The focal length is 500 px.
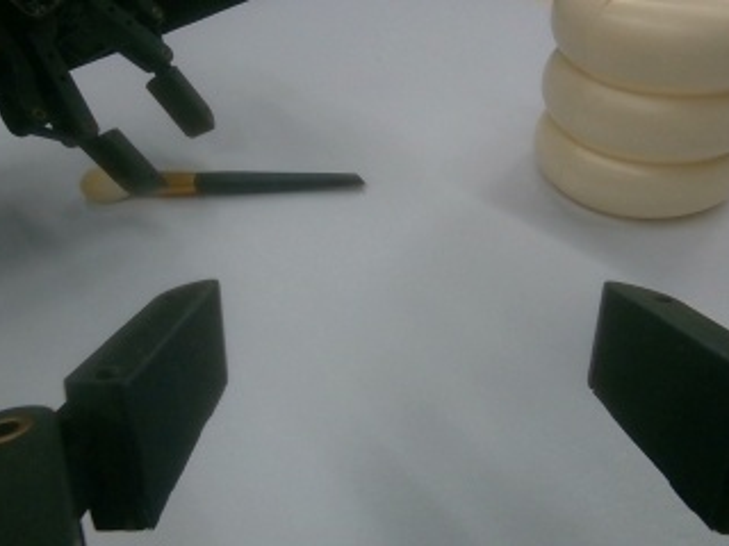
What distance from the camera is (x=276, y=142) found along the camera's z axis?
13.37 inches

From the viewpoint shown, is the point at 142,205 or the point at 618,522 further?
the point at 142,205

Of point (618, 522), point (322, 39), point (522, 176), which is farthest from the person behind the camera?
point (322, 39)

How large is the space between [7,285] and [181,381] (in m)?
0.254

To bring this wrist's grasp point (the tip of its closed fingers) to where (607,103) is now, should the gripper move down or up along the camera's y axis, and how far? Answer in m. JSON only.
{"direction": "up", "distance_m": 0.081}

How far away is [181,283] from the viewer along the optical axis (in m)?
0.254

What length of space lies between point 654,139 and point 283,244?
0.182 meters

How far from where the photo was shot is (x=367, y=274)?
0.245 meters

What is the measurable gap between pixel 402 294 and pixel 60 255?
0.651ft

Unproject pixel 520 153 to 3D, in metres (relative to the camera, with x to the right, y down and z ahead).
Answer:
(0.096, -0.073, 0.303)

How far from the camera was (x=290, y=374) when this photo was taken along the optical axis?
20.9cm

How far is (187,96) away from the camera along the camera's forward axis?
294mm

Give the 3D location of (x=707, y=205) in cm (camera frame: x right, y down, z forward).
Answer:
(16.3, -3.2, 23.4)

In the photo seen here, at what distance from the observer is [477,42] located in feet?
1.375

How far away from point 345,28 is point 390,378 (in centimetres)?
38.4

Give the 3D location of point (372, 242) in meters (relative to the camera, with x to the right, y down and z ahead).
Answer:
(0.004, -0.016, 0.261)

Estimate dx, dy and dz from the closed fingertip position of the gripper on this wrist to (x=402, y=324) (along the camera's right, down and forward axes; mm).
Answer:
(9, 16, 109)

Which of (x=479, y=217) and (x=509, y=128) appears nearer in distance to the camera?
(x=479, y=217)

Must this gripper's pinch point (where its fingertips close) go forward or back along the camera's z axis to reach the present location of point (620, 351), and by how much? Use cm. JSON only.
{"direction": "back", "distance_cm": 2.0}

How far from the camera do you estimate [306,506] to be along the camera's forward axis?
17.1cm

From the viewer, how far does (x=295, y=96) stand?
0.384m

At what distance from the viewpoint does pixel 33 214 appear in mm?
311

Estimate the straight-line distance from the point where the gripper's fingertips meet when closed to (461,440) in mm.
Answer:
93

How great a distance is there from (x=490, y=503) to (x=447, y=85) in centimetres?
30.1

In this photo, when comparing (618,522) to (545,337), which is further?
(545,337)

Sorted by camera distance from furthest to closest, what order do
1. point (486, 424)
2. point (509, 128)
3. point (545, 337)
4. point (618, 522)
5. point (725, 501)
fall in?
point (509, 128) > point (545, 337) > point (486, 424) > point (618, 522) > point (725, 501)

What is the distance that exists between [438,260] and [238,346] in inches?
4.12
